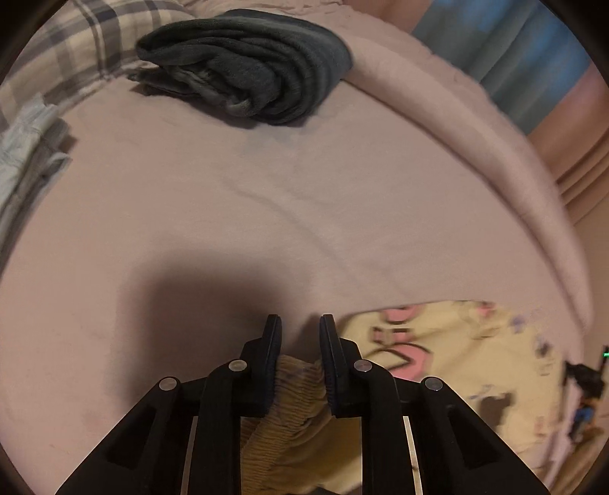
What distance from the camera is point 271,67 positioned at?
15.2 cm

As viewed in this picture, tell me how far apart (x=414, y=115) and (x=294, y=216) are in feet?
1.03

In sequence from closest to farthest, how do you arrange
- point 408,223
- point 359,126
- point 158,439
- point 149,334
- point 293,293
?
point 158,439 < point 149,334 < point 293,293 < point 408,223 < point 359,126

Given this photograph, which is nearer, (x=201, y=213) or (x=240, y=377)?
(x=240, y=377)

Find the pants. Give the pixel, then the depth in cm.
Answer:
[457,366], 13.5 cm

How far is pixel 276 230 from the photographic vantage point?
150 mm

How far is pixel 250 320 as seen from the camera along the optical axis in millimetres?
123

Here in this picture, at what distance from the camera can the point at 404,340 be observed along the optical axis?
132mm

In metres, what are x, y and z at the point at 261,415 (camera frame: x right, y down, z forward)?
(-0.013, 0.048, 0.062)

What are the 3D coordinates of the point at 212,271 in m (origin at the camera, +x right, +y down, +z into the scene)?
(-0.051, 0.006, 0.128)

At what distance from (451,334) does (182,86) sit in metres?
0.34

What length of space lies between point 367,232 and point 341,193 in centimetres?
3.8

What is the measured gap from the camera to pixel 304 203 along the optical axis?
16.7 cm

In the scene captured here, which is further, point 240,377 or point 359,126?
point 359,126

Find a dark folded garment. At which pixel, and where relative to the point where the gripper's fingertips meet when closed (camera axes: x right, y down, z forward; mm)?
(247, 65), offset (-47, -202, 14)

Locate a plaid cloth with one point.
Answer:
(69, 50)

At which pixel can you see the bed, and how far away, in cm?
[267,213], 15.4 cm

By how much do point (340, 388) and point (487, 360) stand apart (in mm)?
175

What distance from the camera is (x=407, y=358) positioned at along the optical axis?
5.01 inches

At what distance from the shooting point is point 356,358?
0.08 m

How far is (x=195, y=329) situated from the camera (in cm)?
11.2
